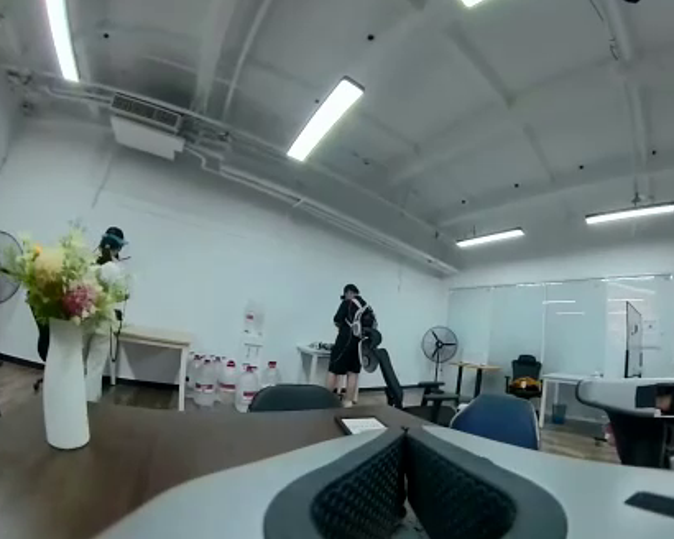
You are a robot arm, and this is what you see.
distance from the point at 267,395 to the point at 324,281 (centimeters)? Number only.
304.5
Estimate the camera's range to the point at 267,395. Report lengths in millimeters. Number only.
981
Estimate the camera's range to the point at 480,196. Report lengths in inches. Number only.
156.3
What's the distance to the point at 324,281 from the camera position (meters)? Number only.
4.006
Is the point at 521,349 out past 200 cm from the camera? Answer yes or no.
Yes
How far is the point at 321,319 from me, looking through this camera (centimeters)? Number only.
386.0
